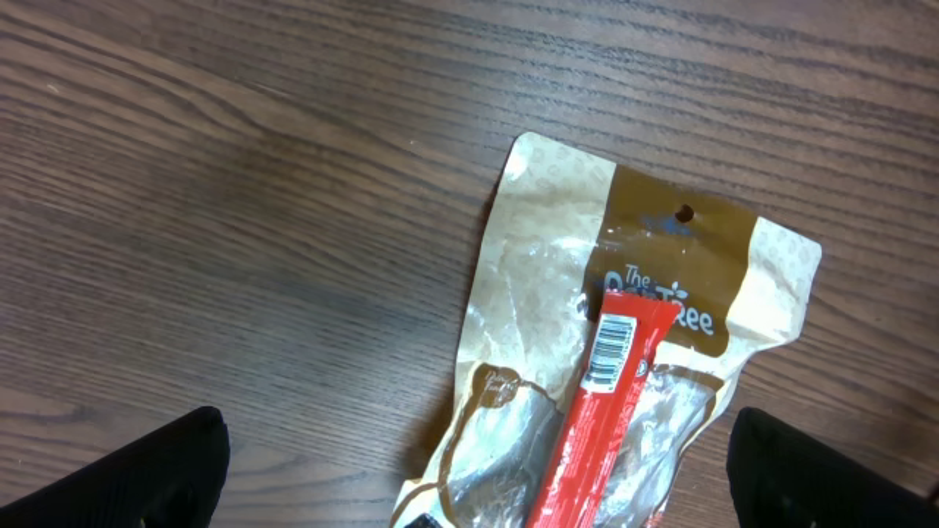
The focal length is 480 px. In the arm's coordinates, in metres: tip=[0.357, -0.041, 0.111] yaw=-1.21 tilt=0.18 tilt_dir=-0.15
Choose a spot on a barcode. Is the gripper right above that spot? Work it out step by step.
Barcode: at (618, 324)
Going straight down, the gripper lands at: (446, 261)
Gap right in the image ≈ 0.067 m
Gap up in the image ≈ -0.018 m
Image right, in the arm's axes = (cos(yaw), sin(yaw)) = (cos(-1.21), sin(-1.21)) = (0.353, -0.936)
Image up, in the arm's axes = (-sin(yaw), cos(yaw)) = (0.936, 0.353)
Move = gap right × image right + gap up × image up = 0.067 × (0.353, -0.936) + (-0.018) × (0.936, 0.353) = (0.007, -0.069) m
Goal = tip + move = (0.357, -0.041) + (0.007, -0.069) = (0.364, -0.110) m
Length of the move = √(0.007² + (-0.069)²) = 0.069 m
Lined up (within 0.02 m)? 0.069 ≥ 0.02, so no
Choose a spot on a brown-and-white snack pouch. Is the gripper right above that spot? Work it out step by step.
Brown-and-white snack pouch: at (594, 228)
Going straight down, the gripper lands at: (446, 261)
Gap right in the image ≈ 0.062 m
Gap up in the image ≈ 0.017 m
Image right, in the arm's axes = (cos(yaw), sin(yaw)) = (cos(-1.21), sin(-1.21)) = (0.353, -0.936)
Image up, in the arm's axes = (-sin(yaw), cos(yaw)) = (0.936, 0.353)
Move = gap right × image right + gap up × image up = 0.062 × (0.353, -0.936) + 0.017 × (0.936, 0.353) = (0.038, -0.052) m
Goal = tip + move = (0.357, -0.041) + (0.038, -0.052) = (0.395, -0.093) m
Length of the move = √(0.038² + (-0.052)²) = 0.064 m
Lined up (within 0.02 m)? 0.064 ≥ 0.02, so no
